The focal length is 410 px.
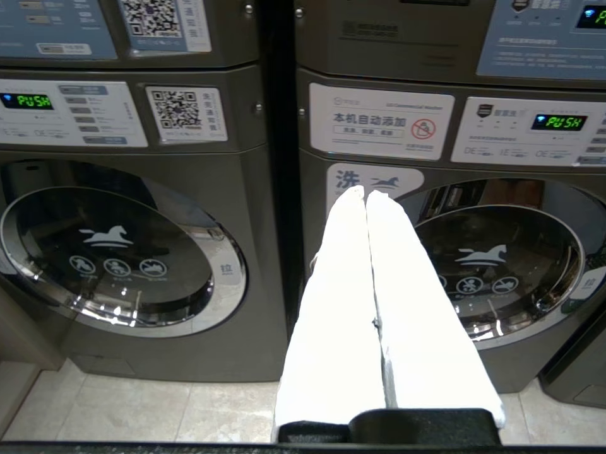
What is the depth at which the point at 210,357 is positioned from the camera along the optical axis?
1.140m

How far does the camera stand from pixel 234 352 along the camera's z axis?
111.6 centimetres

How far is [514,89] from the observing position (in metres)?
0.511

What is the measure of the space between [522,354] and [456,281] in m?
0.374

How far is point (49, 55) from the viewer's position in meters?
0.543

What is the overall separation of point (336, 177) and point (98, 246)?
1.687 feet

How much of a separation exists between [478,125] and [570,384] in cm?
95.6

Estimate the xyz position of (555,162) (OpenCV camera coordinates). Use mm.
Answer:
(371, -95, 584)

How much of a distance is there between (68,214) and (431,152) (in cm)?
65.6

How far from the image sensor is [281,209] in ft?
2.622

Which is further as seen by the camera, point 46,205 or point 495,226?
point 46,205

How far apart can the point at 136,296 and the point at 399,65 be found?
765 millimetres

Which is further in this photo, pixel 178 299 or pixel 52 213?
pixel 178 299

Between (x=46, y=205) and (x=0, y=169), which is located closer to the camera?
(x=0, y=169)

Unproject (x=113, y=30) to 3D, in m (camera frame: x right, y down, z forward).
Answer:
(-0.229, -0.239, 0.517)

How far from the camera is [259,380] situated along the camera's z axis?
1241 millimetres

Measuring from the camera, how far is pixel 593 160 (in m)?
0.578

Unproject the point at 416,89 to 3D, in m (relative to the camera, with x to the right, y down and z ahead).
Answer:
(0.148, -0.178, 0.528)

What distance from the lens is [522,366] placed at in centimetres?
106.8

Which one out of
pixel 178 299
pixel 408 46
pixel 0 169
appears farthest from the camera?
pixel 178 299

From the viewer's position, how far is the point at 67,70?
55.6 centimetres

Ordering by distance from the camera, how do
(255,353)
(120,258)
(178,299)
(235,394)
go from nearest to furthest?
(120,258)
(178,299)
(255,353)
(235,394)

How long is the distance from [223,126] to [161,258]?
366mm
